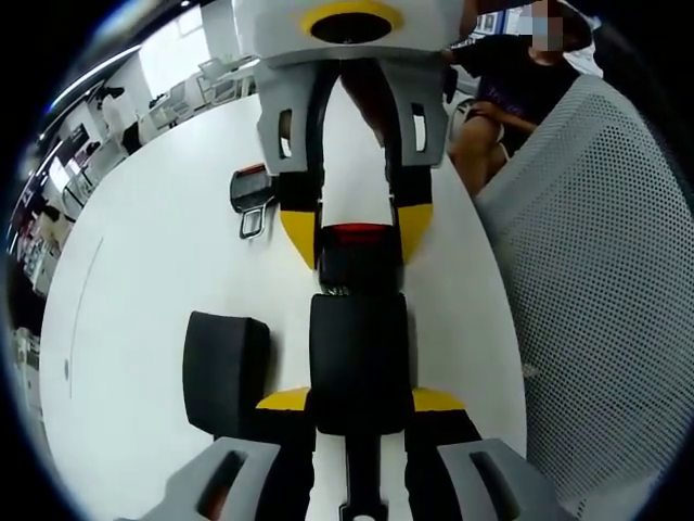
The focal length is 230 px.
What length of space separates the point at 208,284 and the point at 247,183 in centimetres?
9.7

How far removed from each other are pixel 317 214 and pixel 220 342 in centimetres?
9.6

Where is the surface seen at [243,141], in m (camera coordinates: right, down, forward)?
(-0.161, -0.191, 0.257)

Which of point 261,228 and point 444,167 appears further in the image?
point 444,167

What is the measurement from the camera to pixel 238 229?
0.18m

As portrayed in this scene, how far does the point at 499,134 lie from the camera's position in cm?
59.0

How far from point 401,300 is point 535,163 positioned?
6.49 inches

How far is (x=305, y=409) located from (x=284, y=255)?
0.12 meters

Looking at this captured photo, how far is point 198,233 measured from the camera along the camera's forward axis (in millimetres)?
182

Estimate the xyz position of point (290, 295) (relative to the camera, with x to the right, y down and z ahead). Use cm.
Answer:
(-4.6, 1.3, 15.4)

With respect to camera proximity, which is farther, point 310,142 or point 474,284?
point 474,284

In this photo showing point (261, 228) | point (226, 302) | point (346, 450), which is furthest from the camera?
point (261, 228)

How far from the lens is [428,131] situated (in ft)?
0.33

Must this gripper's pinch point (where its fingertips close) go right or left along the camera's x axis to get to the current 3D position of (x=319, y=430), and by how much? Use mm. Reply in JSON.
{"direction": "left", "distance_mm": 23}

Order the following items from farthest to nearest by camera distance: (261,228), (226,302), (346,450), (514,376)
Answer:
(261,228) → (226,302) → (514,376) → (346,450)

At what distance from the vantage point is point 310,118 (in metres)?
0.10

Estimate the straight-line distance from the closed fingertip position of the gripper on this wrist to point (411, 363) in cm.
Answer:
3.5

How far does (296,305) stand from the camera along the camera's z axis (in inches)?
5.93

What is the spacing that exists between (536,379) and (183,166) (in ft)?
1.61

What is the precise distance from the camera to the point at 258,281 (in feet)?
0.52

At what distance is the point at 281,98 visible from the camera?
90 mm

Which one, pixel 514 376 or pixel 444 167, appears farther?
pixel 444 167

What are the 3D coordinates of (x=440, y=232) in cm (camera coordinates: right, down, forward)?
(6.8, -3.5, 17.7)

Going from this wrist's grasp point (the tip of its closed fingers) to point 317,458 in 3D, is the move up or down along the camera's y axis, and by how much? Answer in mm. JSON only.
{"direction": "down", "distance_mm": 51}

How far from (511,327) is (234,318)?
0.610 ft

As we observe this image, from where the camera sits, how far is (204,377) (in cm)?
10.2

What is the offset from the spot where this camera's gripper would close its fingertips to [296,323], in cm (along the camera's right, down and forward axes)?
(-4.3, -2.7, 2.9)
